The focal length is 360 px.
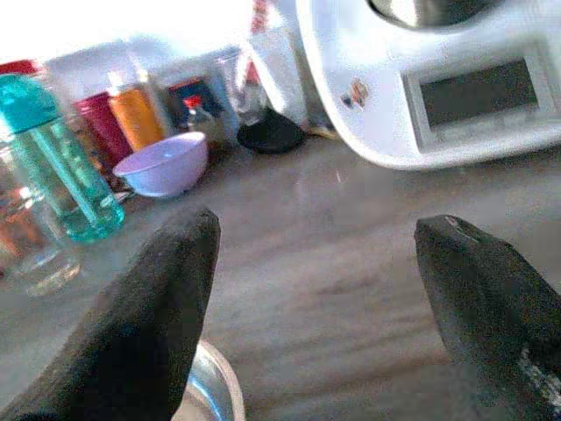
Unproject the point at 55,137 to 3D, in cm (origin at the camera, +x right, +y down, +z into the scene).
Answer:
(-25.0, -7.6, 39.3)

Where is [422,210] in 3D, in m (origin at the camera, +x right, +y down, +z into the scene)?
(0.117, 0.004, 0.290)

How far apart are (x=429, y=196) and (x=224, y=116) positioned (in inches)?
14.17

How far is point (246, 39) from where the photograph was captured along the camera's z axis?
19.88 inches

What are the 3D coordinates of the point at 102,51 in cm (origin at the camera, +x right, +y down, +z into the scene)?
(-30.4, -26.4, 60.5)

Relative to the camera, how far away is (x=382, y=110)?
1.046 ft

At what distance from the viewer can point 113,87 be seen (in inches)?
20.53

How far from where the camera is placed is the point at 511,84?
0.288 m

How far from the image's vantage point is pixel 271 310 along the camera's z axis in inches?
9.46

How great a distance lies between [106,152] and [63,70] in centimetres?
20.6

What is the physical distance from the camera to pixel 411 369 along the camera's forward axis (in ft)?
0.576

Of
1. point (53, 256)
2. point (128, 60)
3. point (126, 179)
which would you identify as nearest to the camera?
point (53, 256)

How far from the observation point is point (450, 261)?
0.080m

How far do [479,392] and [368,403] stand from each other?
0.114 m

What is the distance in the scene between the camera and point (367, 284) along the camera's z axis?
0.235m

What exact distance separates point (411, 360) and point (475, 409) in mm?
122

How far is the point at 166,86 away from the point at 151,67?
0.042 metres

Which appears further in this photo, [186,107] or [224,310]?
[186,107]

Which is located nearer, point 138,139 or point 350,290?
point 350,290

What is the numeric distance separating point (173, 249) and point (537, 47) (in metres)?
0.343

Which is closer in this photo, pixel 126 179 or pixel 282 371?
pixel 282 371

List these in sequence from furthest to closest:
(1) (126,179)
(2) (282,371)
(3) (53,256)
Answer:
(1) (126,179)
(3) (53,256)
(2) (282,371)

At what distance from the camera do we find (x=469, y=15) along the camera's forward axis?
1.010 ft
